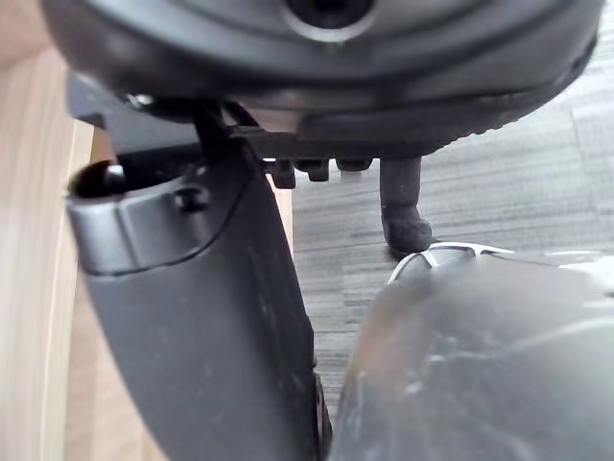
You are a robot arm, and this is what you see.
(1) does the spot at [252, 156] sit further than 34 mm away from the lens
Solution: yep
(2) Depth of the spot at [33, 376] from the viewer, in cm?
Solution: approx. 25.9 cm
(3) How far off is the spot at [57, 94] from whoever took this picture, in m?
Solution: approx. 0.303 m
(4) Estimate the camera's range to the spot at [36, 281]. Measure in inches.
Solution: approx. 10.7 in
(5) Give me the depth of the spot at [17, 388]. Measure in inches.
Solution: approx. 10.5 in
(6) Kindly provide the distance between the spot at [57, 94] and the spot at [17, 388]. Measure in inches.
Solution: approx. 11.8 in
